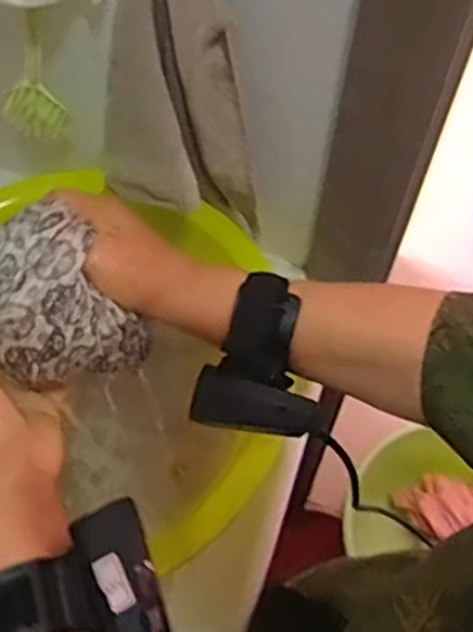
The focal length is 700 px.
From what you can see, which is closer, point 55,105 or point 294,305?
point 294,305

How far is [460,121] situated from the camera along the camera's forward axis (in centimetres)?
212.2

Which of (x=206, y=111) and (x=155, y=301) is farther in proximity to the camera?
(x=206, y=111)

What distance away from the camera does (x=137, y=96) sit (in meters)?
0.46

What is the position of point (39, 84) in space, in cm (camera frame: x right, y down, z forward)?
(-15.7, -18.4, 52.8)

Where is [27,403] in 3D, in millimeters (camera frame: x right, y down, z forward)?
(-126, 51, 427)

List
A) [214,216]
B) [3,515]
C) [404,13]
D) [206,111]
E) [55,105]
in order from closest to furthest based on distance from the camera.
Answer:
[3,515], [404,13], [206,111], [55,105], [214,216]

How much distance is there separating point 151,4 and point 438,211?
1902 millimetres

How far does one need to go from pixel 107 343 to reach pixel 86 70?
283 mm

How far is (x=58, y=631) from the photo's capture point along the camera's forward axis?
0.36 m

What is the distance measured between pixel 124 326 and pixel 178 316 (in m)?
0.03

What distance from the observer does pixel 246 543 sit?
2.064ft

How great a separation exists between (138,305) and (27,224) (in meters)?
0.08

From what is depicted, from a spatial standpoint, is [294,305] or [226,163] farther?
[226,163]

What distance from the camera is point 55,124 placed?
0.54m

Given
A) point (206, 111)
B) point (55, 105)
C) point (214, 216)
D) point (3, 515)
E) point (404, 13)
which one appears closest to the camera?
point (3, 515)

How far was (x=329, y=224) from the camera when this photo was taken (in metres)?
0.59

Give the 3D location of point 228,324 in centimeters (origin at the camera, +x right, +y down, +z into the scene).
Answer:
(-0.5, 0.3, 40.2)

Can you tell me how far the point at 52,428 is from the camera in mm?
418

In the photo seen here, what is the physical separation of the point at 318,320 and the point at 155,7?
0.717ft

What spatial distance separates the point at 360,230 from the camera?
0.59 m

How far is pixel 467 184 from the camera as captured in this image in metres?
2.14

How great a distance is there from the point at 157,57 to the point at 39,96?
0.455 ft
